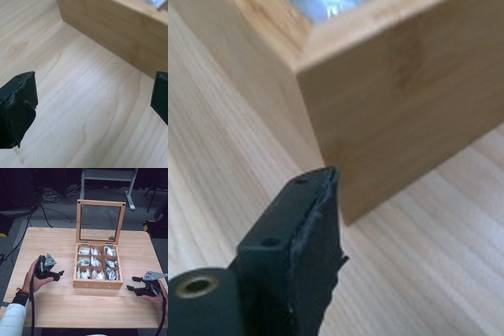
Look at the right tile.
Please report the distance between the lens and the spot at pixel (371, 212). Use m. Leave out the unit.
0.160
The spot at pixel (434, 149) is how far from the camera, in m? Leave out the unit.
0.157
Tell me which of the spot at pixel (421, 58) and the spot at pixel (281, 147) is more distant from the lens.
spot at pixel (281, 147)
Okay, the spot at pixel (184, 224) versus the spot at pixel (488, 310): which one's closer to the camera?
spot at pixel (488, 310)
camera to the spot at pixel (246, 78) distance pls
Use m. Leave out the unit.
0.169
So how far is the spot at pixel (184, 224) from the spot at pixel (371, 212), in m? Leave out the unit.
0.068
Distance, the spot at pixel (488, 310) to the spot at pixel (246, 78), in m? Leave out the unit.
0.118
